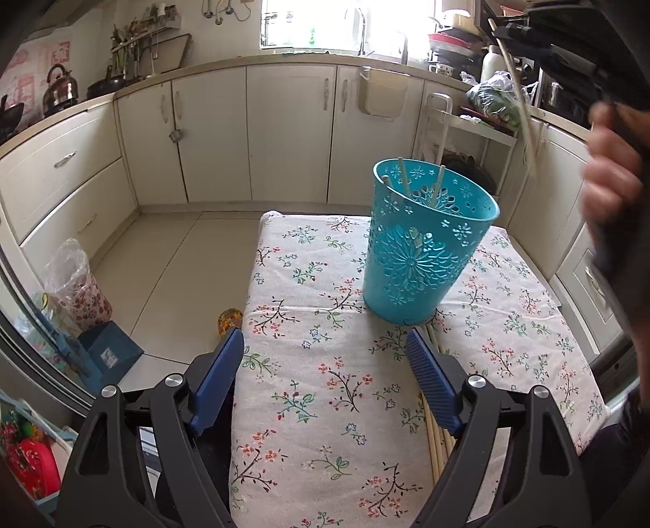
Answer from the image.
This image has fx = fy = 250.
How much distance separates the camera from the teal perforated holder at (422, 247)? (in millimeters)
197
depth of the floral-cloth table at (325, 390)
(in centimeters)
21
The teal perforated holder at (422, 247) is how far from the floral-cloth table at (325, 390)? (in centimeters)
16
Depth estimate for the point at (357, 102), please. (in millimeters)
858
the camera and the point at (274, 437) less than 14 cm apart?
no
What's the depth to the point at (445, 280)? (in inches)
9
